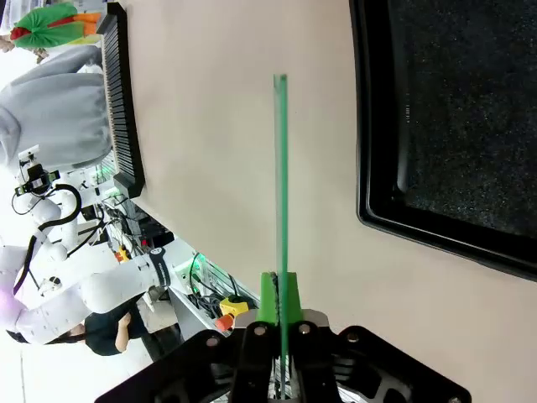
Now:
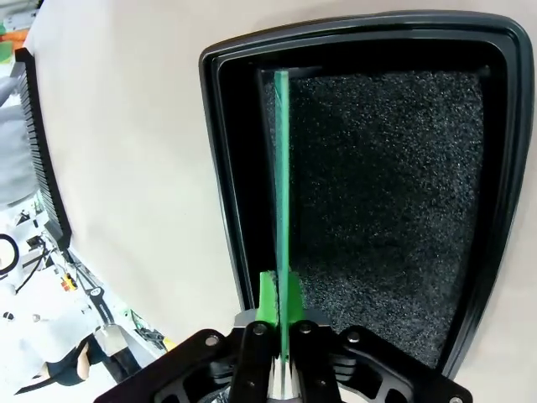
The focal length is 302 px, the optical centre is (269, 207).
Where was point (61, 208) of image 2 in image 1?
[137, 155]
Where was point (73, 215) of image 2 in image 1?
[151, 161]
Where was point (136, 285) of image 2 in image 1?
[213, 220]
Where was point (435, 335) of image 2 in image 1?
out of view
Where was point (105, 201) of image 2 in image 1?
[197, 130]
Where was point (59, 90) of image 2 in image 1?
[158, 32]
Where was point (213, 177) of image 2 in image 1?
[334, 69]
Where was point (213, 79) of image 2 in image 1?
out of view
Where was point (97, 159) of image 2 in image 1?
[197, 87]
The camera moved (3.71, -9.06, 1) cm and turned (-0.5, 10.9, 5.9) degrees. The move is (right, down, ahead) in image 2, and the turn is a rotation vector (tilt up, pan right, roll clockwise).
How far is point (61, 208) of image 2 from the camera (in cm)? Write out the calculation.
In image 1: (137, 155)
Lens distortion: too large to triangulate
Estimated depth ≈ 58.3 cm
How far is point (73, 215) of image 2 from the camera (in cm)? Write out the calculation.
In image 1: (151, 161)
Lens distortion: too large to triangulate
Estimated depth ≈ 54.7 cm
